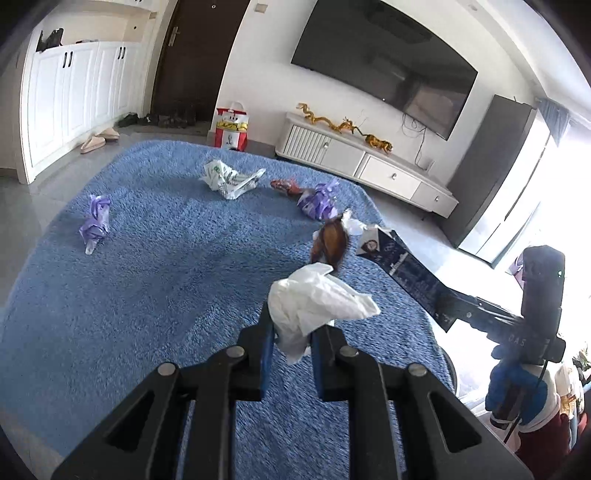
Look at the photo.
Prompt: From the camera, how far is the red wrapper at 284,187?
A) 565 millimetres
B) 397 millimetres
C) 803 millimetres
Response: B) 397 millimetres

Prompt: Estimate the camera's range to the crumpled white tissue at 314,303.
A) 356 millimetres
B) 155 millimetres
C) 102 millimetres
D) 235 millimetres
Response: C) 102 millimetres

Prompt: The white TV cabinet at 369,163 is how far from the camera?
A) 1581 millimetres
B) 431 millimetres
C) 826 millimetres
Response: A) 1581 millimetres

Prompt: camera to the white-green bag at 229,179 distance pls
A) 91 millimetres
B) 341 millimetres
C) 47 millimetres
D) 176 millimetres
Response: B) 341 millimetres

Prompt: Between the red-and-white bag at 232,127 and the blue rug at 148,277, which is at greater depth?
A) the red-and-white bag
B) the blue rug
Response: A) the red-and-white bag

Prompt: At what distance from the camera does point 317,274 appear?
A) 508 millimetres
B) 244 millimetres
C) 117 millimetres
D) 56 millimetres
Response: C) 117 millimetres

